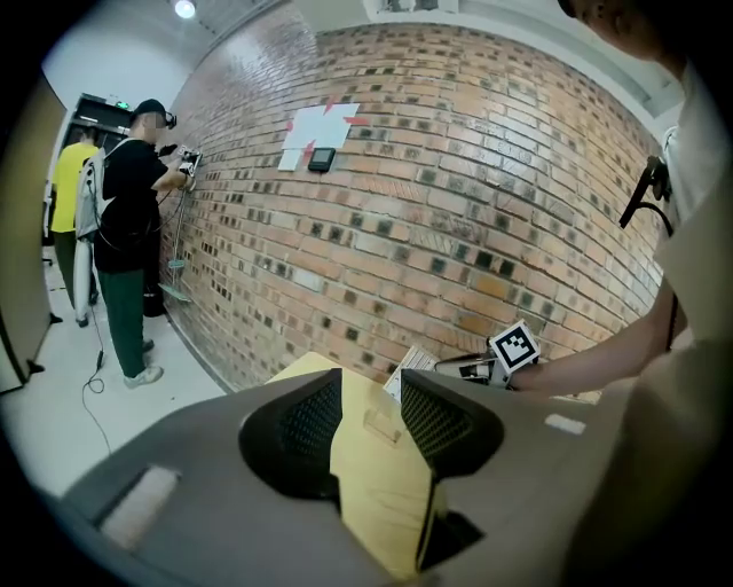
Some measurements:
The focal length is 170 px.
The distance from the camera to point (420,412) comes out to 8 cm.
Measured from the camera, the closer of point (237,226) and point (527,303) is point (527,303).
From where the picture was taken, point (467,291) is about 46 cm away.
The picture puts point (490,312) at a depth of 44 cm.
